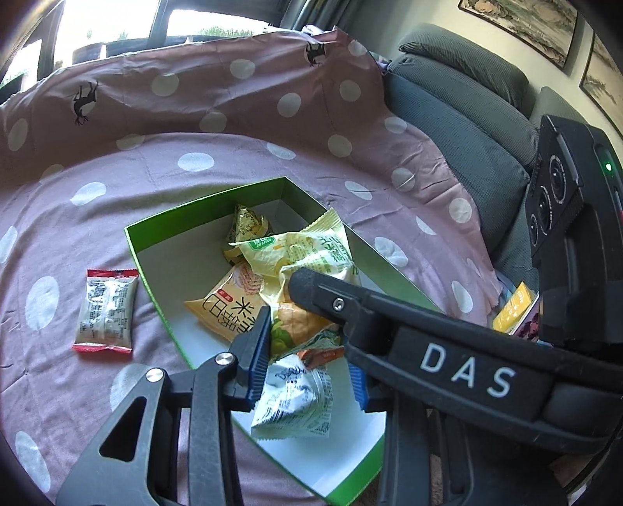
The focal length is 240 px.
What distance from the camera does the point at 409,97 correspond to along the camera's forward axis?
0.613 metres

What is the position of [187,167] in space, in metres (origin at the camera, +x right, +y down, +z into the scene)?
(-0.211, -0.147, 0.346)

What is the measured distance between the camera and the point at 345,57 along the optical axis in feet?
1.700

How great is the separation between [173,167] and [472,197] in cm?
69.9

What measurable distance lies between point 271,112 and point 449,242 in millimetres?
539

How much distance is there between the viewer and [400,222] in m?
0.477

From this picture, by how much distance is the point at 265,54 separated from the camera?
44.9cm

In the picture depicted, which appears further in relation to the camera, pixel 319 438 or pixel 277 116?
pixel 277 116

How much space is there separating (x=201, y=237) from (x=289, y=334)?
0.611 feet

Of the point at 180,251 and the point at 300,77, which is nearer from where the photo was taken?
the point at 180,251

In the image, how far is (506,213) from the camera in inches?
20.09

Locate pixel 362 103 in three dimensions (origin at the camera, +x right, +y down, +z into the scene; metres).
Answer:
(0.146, -0.442, 0.591)

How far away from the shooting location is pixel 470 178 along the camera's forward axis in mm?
532

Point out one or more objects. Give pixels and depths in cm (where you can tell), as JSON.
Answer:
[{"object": "spotted pink cloth", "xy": [195, 164], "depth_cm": 35.8}, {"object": "orange packet", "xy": [226, 308], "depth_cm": 19.2}, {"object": "red-edged packet", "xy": [105, 311]}, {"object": "white packet", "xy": [292, 397], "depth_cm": 14.2}]

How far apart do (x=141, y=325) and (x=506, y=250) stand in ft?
2.713

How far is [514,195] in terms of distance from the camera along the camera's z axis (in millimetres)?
493

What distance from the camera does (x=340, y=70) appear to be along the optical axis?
525mm

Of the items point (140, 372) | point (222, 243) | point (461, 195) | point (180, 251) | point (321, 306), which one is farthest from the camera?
point (461, 195)
